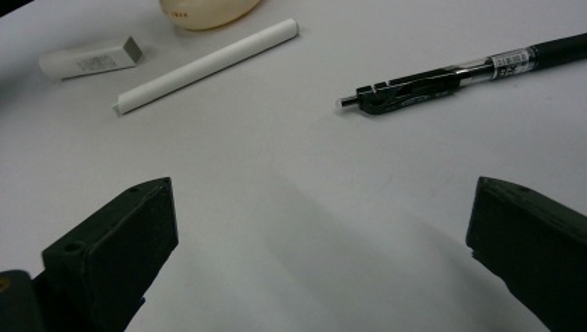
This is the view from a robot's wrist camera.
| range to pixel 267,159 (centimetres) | 15.9 |
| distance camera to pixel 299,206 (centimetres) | 13.8 |
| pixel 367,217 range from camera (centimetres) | 12.7 |
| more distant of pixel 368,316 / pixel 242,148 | pixel 242,148 |
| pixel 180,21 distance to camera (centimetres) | 25.5 |
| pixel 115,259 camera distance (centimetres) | 6.3 |
